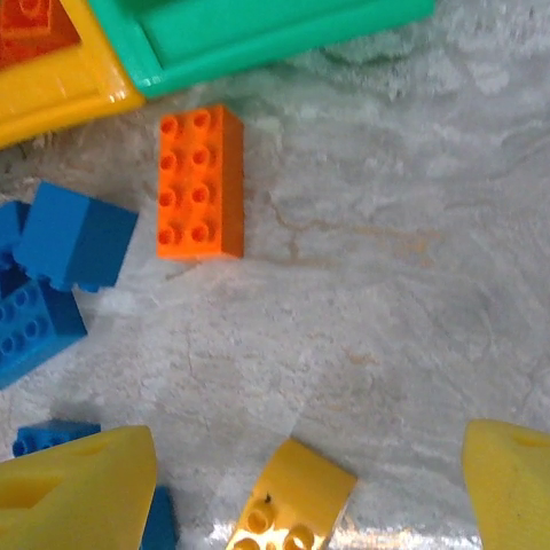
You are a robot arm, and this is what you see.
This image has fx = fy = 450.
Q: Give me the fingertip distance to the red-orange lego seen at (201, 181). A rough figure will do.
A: approx 13 centimeters
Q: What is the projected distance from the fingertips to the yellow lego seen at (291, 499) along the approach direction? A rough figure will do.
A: Around 4 centimeters to go.
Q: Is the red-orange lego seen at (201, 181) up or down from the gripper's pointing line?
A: Move up.
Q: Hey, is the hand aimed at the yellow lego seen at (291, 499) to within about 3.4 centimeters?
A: no
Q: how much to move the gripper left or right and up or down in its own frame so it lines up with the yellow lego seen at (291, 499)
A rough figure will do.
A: It's 1 centimeter to the left and 7 centimeters down in the gripper's frame.
